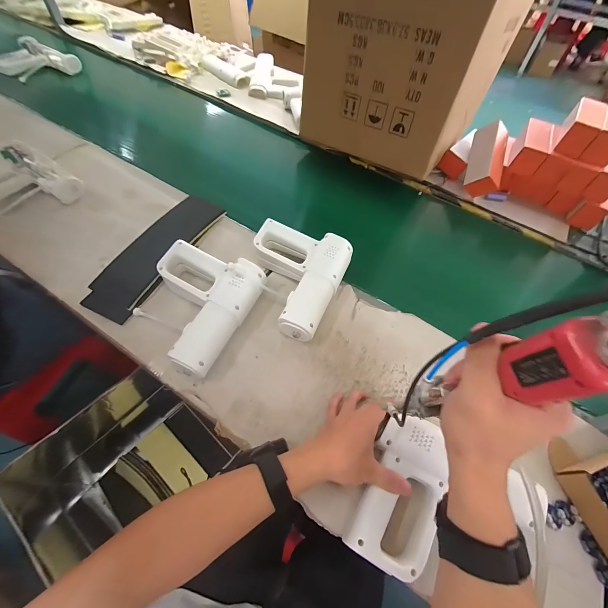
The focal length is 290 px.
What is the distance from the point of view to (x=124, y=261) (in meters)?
0.586

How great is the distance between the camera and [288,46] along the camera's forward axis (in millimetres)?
1648

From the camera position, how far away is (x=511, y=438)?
0.206m

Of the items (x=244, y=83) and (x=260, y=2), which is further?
(x=260, y=2)

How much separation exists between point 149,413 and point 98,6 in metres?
1.906

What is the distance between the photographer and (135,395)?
0.890 metres

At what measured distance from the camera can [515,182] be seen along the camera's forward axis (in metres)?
0.785

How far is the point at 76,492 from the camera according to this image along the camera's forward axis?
3.091 feet

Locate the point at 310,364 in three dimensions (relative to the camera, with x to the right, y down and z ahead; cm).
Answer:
(1.1, 10.4, 49.8)

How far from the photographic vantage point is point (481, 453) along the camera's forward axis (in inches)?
8.45

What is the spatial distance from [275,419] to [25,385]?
0.661 m

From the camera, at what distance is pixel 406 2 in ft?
1.814

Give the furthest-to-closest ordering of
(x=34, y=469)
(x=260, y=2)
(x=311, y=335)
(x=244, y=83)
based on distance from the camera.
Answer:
(x=260, y=2), (x=244, y=83), (x=34, y=469), (x=311, y=335)

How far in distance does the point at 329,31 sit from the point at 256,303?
613mm

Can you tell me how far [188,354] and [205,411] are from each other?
3.57 inches

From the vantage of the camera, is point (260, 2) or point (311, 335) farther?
point (260, 2)

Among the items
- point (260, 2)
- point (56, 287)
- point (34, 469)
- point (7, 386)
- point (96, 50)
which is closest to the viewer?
point (56, 287)

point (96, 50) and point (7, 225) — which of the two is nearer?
point (7, 225)

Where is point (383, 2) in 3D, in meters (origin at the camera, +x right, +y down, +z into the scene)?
(0.152, -0.576, 0.573)

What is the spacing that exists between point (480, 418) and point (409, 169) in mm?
684

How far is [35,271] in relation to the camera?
591 mm

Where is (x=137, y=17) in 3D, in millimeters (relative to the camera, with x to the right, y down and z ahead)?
(-756, -1295, 1361)

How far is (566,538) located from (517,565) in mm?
285
